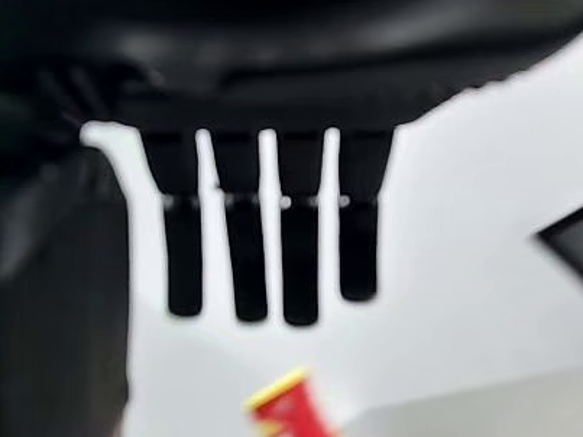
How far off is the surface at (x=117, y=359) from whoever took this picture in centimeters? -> 7.7 centimeters.
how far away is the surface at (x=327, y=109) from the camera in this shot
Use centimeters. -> 7.2 centimeters.
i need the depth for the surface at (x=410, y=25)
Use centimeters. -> 5.6 centimeters.
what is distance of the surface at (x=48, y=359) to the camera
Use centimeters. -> 6.4 centimeters.
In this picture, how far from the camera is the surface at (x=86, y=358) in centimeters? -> 7.0 centimeters.
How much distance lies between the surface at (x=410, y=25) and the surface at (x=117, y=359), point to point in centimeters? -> 7.2 centimeters.
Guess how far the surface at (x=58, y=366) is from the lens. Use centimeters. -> 6.5 centimeters.
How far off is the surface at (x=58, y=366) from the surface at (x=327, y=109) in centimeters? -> 5.9 centimeters.
